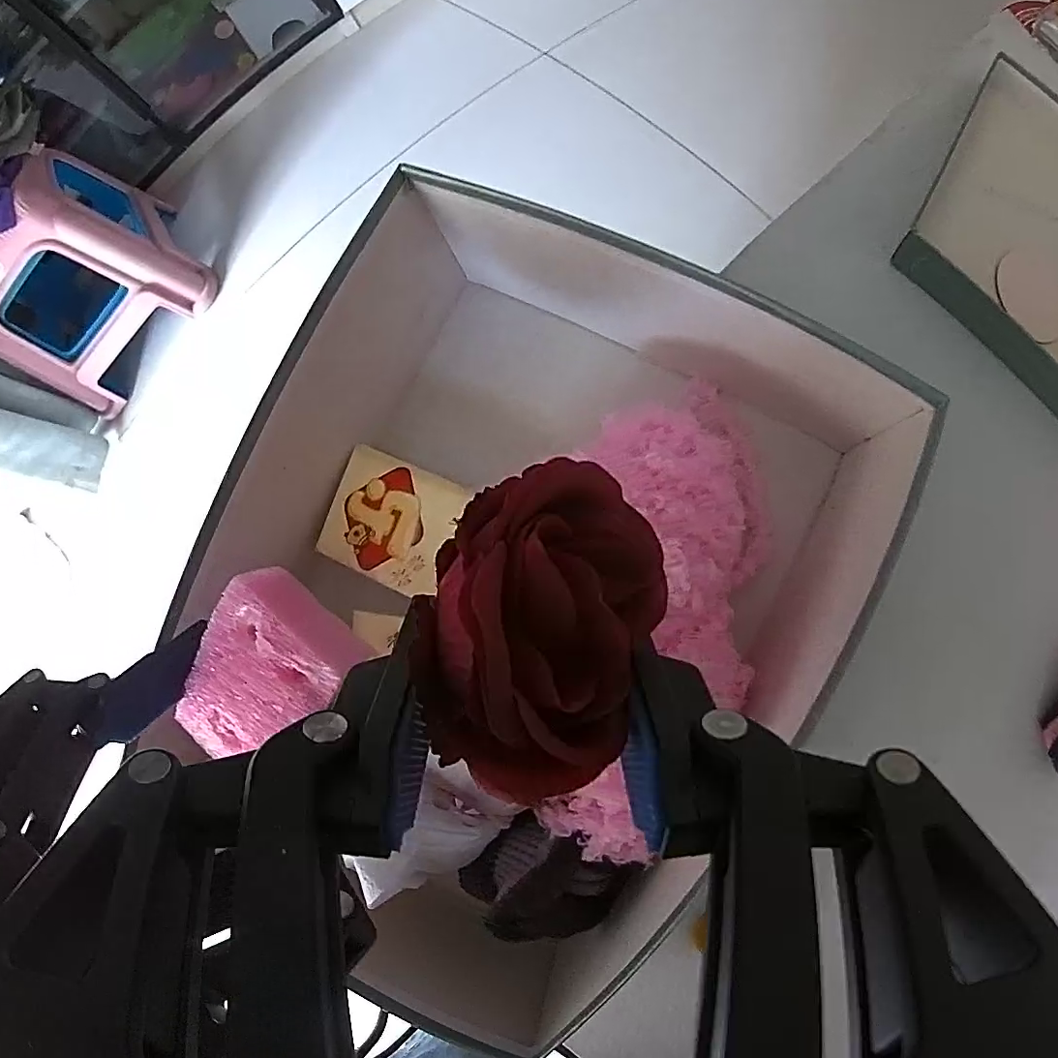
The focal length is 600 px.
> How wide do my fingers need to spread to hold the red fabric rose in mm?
32
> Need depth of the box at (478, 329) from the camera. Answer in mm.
261
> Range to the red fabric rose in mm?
88
